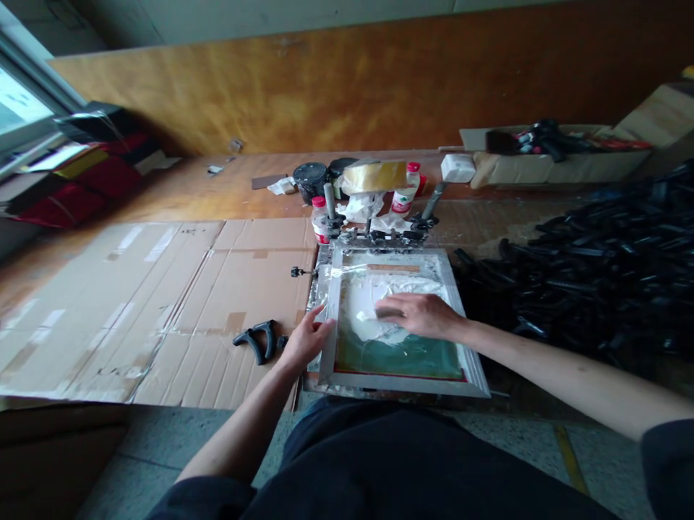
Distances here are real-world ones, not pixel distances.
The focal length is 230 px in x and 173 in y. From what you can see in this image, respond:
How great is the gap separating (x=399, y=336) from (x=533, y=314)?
284mm

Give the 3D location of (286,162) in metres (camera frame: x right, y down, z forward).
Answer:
(-0.321, -0.681, 1.158)

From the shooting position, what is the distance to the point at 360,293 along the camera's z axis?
0.48m

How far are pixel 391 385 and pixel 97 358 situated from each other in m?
0.69

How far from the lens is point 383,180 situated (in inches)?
14.07

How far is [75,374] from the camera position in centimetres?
48.2

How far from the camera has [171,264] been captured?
691 millimetres

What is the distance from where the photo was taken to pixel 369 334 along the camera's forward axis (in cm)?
42.3

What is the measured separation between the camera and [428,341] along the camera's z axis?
41.6 cm

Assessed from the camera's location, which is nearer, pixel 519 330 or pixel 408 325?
pixel 408 325

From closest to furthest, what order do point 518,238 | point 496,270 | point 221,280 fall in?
point 496,270
point 221,280
point 518,238

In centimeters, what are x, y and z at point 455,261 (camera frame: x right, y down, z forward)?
(30.4, 0.5, 66.4)

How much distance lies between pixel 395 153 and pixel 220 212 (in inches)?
36.19

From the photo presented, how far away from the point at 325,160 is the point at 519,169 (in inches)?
33.84

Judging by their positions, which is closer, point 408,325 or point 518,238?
point 408,325

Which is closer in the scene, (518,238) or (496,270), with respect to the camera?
(496,270)

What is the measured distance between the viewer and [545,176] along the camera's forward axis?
751 mm

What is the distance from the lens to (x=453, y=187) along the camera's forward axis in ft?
3.09

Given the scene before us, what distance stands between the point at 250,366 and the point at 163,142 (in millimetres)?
1540

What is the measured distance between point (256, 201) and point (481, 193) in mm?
897

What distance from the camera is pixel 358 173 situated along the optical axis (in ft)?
1.21

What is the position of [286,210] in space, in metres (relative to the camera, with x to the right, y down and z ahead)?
(-0.238, -0.256, 0.862)

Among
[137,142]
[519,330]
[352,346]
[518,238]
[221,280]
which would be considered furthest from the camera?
[137,142]
